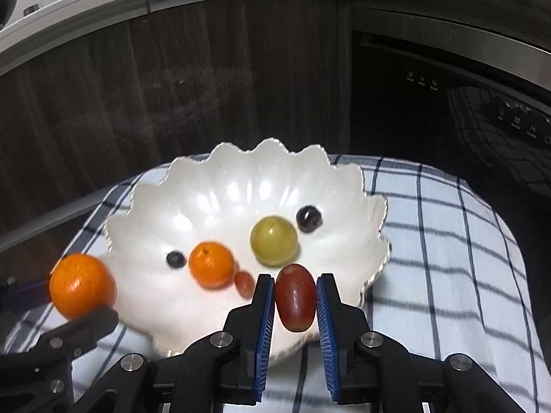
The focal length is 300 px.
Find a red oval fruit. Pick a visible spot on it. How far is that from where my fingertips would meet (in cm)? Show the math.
Where the fingertips would meet: at (296, 284), depth ≈ 12.9 cm
Red oval fruit: at (294, 293), depth ≈ 11.6 cm
Ahead = object depth - fingertip depth = 11.6 - 12.9 = -1.3 cm
Right of the fingertips ≈ -0.1 cm
Down from the fingertips ≈ 0.0 cm
Distance = √(ahead² + right² + down²) = √((-1.3)² + (-0.1)² + 0.0²) = 1.3 cm
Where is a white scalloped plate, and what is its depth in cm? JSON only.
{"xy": [216, 197], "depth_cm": 37.1}
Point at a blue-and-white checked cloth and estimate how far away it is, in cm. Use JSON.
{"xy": [450, 291], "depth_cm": 25.7}
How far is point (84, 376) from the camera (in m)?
0.20
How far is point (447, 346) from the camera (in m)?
0.21
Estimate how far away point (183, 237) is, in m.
0.34
